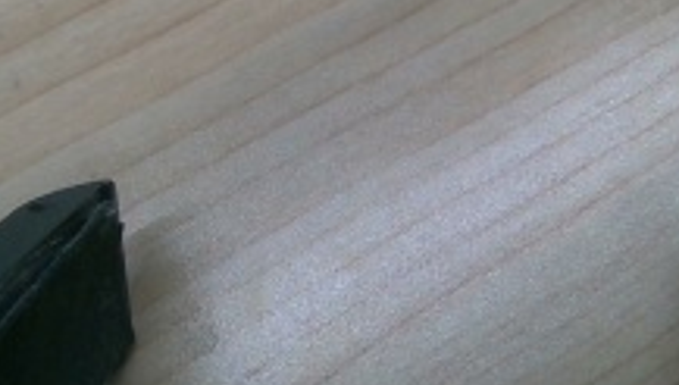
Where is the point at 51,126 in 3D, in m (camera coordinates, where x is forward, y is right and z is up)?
(0.110, -0.046, 0.011)

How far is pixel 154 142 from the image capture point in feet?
0.356

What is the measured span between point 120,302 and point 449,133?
0.179 feet

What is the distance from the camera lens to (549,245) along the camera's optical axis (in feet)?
0.331

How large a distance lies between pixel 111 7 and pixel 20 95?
0.069 ft

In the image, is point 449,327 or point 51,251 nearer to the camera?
point 51,251

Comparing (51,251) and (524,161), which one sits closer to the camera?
(51,251)

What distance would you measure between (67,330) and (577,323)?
0.221ft

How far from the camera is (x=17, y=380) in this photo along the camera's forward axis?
0.213 feet

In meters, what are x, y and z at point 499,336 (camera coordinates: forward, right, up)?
(0.097, 0.023, -0.020)

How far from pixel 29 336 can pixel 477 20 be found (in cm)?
8.3

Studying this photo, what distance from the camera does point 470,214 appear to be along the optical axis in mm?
103

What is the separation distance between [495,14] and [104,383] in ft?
0.277

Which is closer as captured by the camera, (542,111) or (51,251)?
(51,251)

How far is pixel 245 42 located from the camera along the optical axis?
114 mm

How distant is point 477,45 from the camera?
0.112m

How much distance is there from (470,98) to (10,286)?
7.3 cm

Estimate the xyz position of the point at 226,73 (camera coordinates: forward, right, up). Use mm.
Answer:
(112, -19, 20)

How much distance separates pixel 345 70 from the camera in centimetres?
11.2

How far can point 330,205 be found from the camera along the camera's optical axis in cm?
10.4

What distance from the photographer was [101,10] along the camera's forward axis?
0.383 ft
